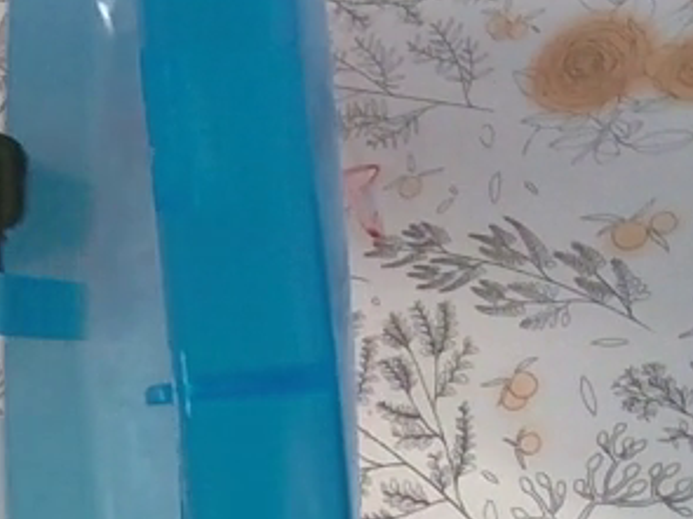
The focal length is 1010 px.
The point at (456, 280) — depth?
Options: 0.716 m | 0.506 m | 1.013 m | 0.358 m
0.358 m
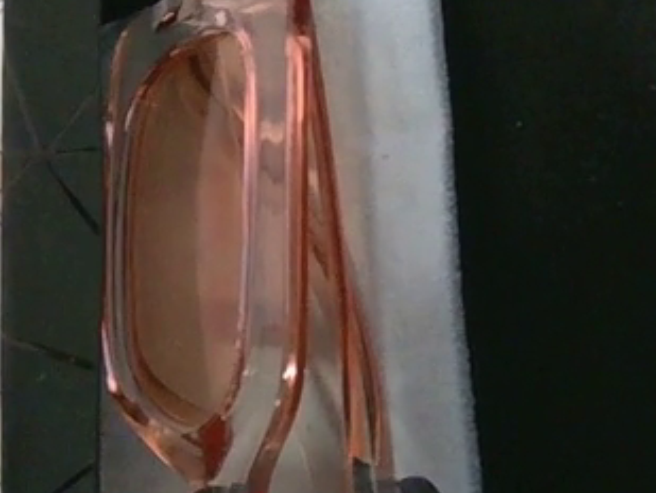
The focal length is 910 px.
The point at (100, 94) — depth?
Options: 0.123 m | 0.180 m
0.123 m
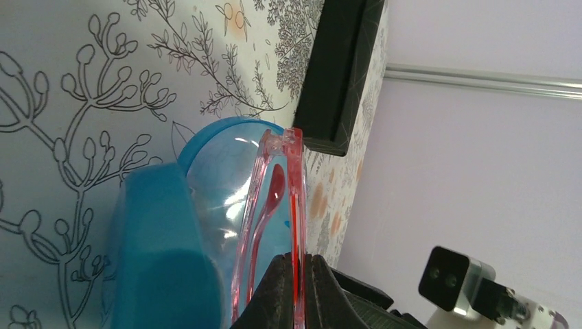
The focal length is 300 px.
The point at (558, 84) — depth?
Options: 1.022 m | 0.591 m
0.591 m
